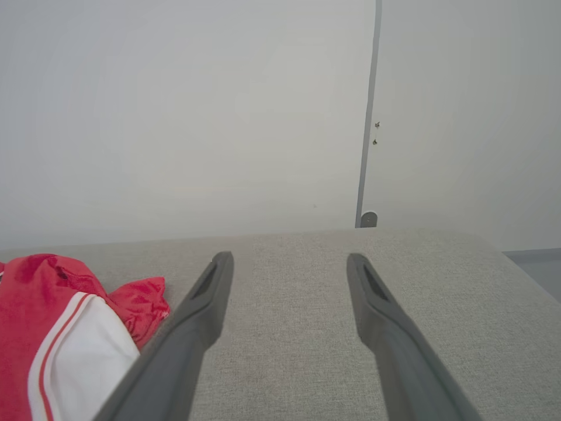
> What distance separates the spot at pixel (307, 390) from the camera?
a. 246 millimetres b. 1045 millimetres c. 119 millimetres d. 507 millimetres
a.
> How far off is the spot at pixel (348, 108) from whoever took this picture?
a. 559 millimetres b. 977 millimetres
a.
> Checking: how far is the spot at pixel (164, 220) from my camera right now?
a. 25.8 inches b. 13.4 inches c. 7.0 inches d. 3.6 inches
a.
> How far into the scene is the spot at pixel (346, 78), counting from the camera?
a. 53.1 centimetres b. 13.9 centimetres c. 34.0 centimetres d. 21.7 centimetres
a.
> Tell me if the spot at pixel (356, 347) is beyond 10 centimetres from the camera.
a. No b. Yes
b.
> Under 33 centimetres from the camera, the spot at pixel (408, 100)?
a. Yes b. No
b.
